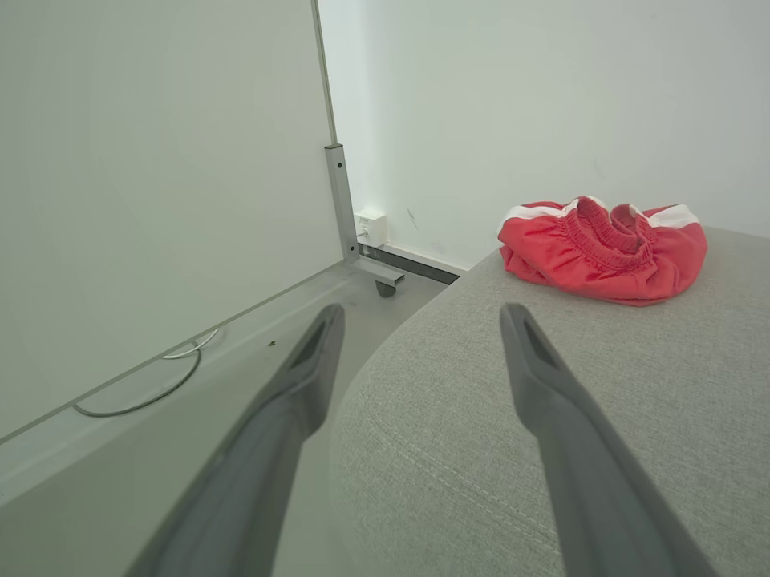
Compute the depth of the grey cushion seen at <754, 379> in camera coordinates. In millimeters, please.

262 millimeters.

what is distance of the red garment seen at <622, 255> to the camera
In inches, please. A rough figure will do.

14 inches.

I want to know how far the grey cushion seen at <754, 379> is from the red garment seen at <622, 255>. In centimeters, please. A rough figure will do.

15 centimeters.

